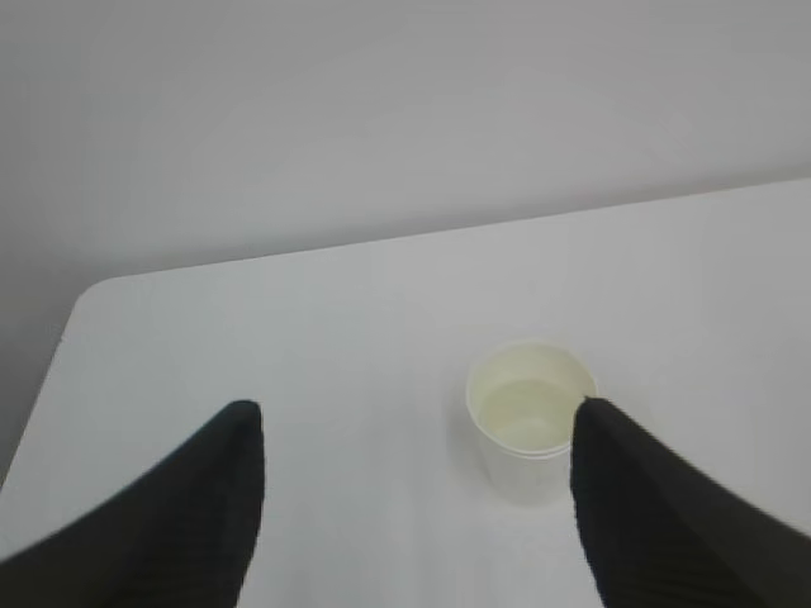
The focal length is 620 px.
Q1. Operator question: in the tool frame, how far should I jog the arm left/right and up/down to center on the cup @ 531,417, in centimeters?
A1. Shift 8.0 cm to the right and 16.1 cm down.

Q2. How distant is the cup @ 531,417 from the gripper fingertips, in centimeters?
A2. Estimated at 31.3 cm.

